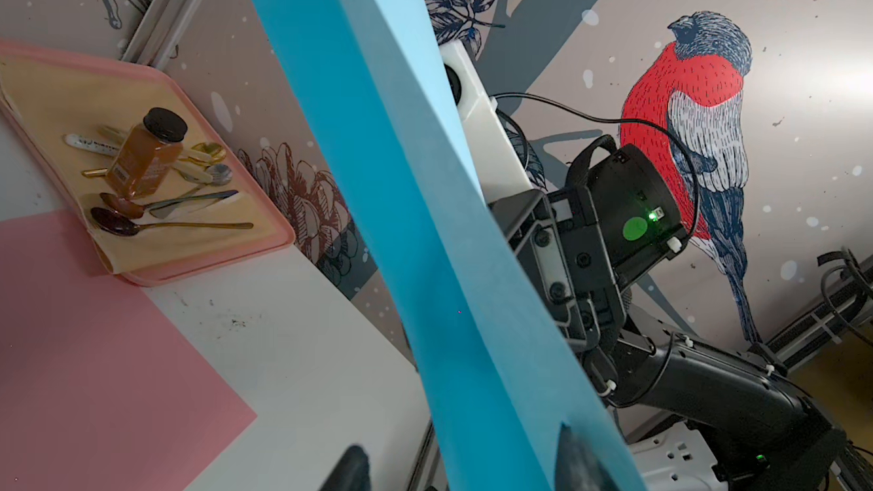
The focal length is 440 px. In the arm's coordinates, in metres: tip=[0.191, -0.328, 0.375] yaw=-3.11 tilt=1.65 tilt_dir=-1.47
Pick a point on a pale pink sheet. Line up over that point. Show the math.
Pale pink sheet: pixel (32, 399)
Where the gripper would land: below the picture
Error right in the picture ≈ -0.148 m
Error up in the picture ≈ 0.206 m
Picture right, in the arm's axes = (cos(yaw), sin(yaw)) = (cos(-3.11), sin(-3.11)) = (-1.000, -0.032)
Picture up, in the arm's axes = (-sin(yaw), cos(yaw)) = (0.032, -1.000)
Move = error right · picture right + error up · picture up = -0.148 · (-1.000, -0.032) + 0.206 · (0.032, -1.000) = (0.155, -0.201) m
Target = tip + move = (0.191, -0.328) + (0.155, -0.201) = (0.346, -0.529) m
Length of the move = √(0.155² + (-0.201)²) = 0.254 m
Lined up before the move (within 0.02 m)? 0.254 ≥ 0.02, so no
